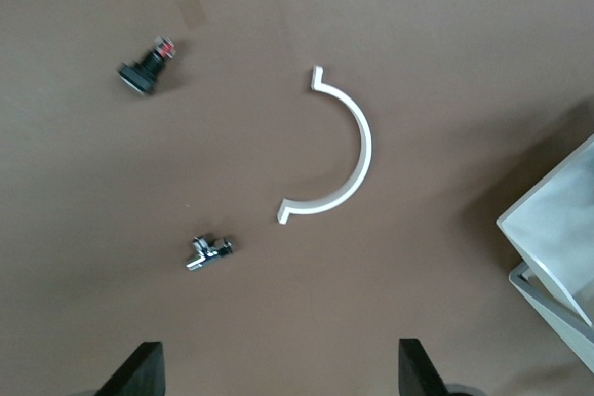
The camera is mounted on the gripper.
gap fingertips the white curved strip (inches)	13.5
